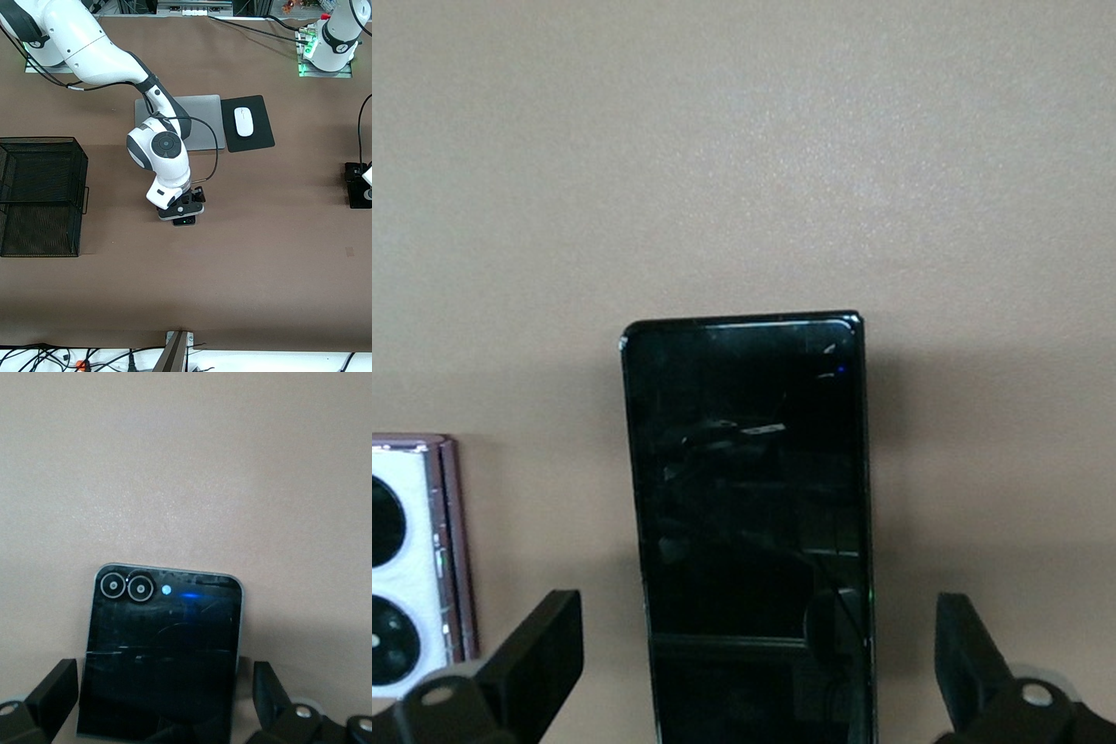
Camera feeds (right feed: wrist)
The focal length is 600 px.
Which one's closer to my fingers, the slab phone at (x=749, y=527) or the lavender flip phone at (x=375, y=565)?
The slab phone.
